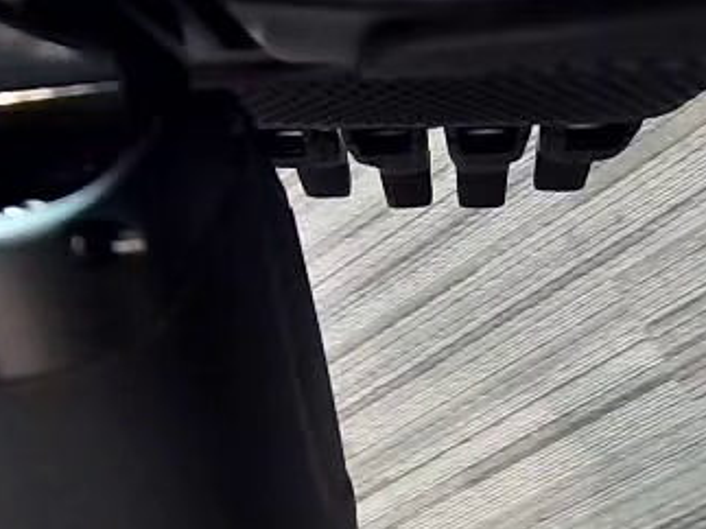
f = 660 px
Q: Can you measure the spot at (x=632, y=409) to the spot at (x=613, y=451) (cm)? Round it. Say it as you would aloud.
A: Four centimetres.
Q: Can you measure the spot at (x=547, y=328) to the spot at (x=46, y=296) (cm)? Round it. Say it as you would aloud.
A: Fifty-five centimetres.
Q: Can you measure the spot at (x=372, y=226) to the spot at (x=213, y=442) (cm)? Round it. Say it as you would aloud.
A: Fifty-nine centimetres.
Q: So how much further back is the spot at (x=372, y=226) than the spot at (x=213, y=442), then (cm)? Round it. Say it as you would aloud.
A: Fifty-eight centimetres.
Q: Range to the spot at (x=62, y=186) (cm)? Round it. Say it as you would aloud.
A: Six centimetres.
Q: What's the depth of the spot at (x=547, y=328) in this frame (cm)? Round it. Say it as you would aloud.
A: Fifty-six centimetres.
Q: What's the extra depth of the spot at (x=632, y=409) beyond the spot at (x=46, y=296) (cm)? Round it. Say it as you would aloud.
A: Forty-eight centimetres.
Q: What's the z-distance of the spot at (x=613, y=451) from the camera (cm)? Round it. Say it as you would aloud.
A: Fifty-three centimetres.
